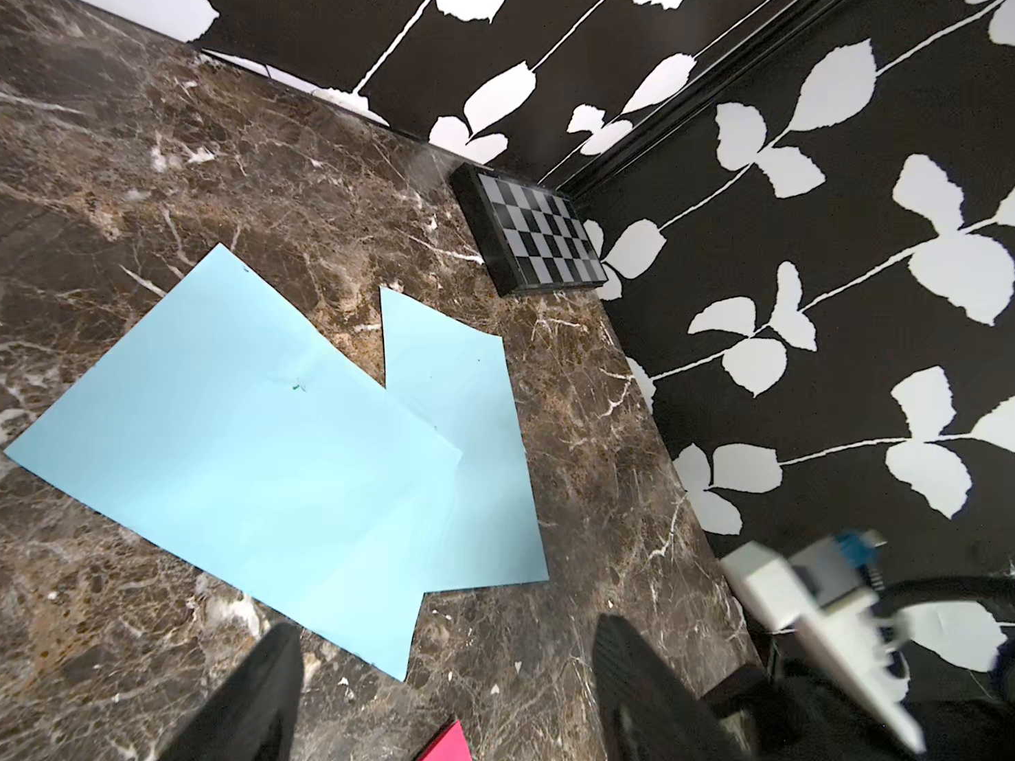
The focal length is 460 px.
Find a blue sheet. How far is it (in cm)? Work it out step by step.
Position in the image: (227, 437)
Opposite edges: (110, 349), (440, 544)
Size in the image = √((440 - 110)² + (544 - 349)²) = 383 px
Physical size ≈ 21.4 cm
Depth = focal length × physical size / size in the image = 460 × 21.4 / 383 = 25.7 cm
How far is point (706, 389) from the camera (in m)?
0.727
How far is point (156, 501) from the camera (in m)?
0.205
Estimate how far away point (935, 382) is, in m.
0.568
